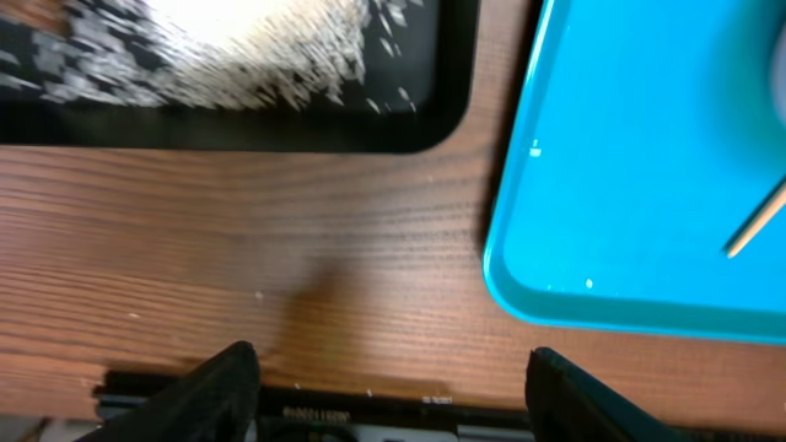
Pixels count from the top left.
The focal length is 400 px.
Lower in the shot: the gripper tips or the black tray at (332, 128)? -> The gripper tips.
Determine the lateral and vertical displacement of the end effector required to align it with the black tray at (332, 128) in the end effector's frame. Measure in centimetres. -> 2.9 cm left and 2.9 cm up.
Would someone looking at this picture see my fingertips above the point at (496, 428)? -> Yes.
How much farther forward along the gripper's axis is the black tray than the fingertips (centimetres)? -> 11.6 cm.
